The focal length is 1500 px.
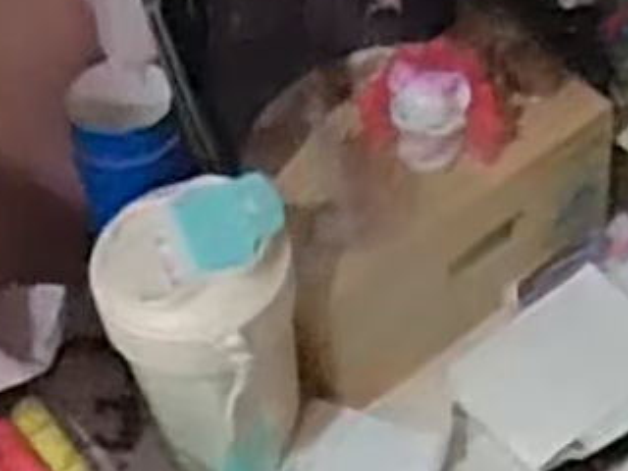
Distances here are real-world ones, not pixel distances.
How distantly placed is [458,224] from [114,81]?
0.181 metres

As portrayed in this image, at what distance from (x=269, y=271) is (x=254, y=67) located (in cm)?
14.8

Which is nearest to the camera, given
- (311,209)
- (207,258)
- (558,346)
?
(207,258)

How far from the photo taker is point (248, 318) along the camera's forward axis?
65.2cm

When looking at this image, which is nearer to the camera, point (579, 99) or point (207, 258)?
point (207, 258)

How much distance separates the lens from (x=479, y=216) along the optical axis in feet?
2.435

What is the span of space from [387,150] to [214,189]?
4.49 inches

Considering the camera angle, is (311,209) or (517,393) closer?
(311,209)

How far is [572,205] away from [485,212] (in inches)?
2.27

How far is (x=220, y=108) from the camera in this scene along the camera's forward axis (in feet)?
2.488

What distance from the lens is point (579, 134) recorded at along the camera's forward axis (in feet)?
2.479

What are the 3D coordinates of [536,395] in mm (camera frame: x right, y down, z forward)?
(132, 95, 889)

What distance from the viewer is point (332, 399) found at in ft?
2.495

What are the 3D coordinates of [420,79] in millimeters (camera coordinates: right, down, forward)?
(52, -76, 726)

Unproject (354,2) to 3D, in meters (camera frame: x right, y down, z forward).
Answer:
(0.021, -0.122, 0.781)

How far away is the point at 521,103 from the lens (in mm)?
770

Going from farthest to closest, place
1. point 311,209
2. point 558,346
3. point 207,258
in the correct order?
point 558,346, point 311,209, point 207,258

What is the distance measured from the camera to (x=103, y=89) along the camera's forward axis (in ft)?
2.347

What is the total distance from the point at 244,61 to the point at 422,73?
3.72 inches

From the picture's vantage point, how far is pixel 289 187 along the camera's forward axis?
2.453 ft

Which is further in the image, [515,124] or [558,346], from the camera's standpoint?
[558,346]

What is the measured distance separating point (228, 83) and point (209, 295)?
148 millimetres

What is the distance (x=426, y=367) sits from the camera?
76.7 cm
